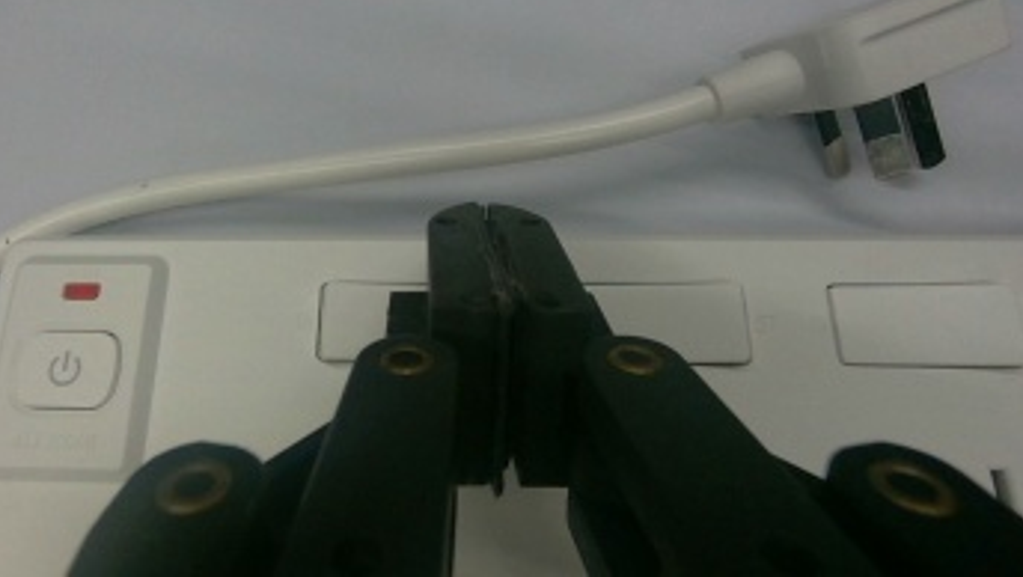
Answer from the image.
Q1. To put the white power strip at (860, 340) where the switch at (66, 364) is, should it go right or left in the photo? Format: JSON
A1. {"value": "left"}

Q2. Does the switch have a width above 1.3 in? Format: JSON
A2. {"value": false}

